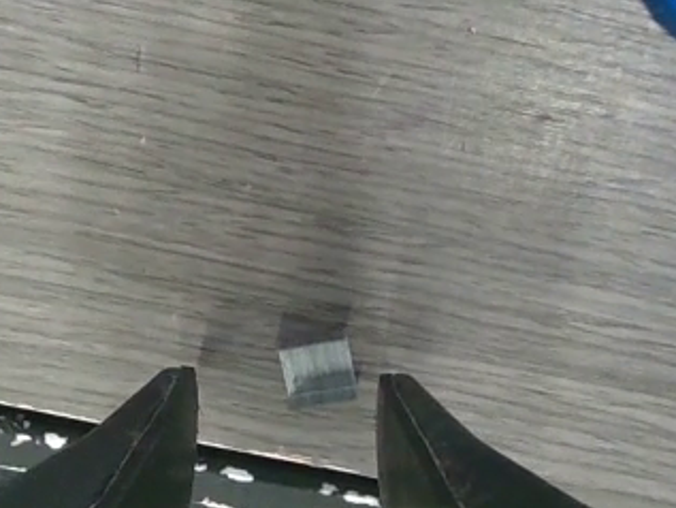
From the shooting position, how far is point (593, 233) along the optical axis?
0.150 metres

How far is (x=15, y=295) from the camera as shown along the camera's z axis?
151 millimetres

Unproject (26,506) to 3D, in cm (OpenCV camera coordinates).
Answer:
(-3.2, 2.6, 8.3)

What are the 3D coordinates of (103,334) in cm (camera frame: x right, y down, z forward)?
(-4.4, 1.5, 15.4)

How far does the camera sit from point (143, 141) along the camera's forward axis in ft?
0.468

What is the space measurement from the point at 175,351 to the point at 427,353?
0.154 ft

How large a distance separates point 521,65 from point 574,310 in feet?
0.150

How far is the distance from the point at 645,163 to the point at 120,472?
10.2 cm

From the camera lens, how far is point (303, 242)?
149 mm

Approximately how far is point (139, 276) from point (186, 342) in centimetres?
1.5

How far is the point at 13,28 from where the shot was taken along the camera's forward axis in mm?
136

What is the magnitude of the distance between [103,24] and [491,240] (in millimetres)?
75

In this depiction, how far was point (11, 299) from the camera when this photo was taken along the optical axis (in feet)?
0.495

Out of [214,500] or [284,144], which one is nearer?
[284,144]

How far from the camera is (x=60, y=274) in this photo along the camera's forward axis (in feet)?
0.491

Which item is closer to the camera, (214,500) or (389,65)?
(389,65)

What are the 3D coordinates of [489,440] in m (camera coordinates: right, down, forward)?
(0.029, 0.036, 0.163)

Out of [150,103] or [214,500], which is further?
[214,500]

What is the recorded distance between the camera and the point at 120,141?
143 millimetres

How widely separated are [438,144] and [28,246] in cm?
7.5

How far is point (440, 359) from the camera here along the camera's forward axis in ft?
0.516
